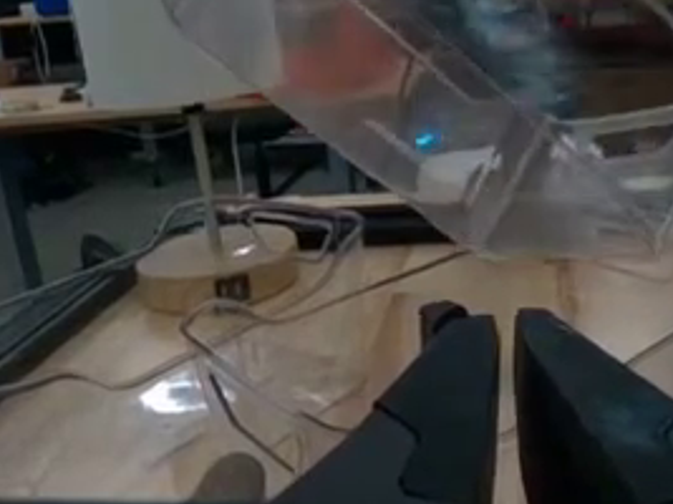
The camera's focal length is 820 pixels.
Could you estimate how far the point at 124,172 is from the camera?
A) 28 feet
B) 14 feet

B

whether the point at 162,41 is farther from the viewer than the point at 46,36
A) No
B) Yes

A

Camera distance of the point at 46,162?
A) 6 feet
B) 3 feet
C) 13 feet
D) 27 feet

C

I'd like the distance from the camera to the point at 74,157.
A) 13 feet
B) 27 feet
C) 6 feet

A

Is the point at 212,495 more distant from the camera than 2 feet?
A) Yes
B) No

B

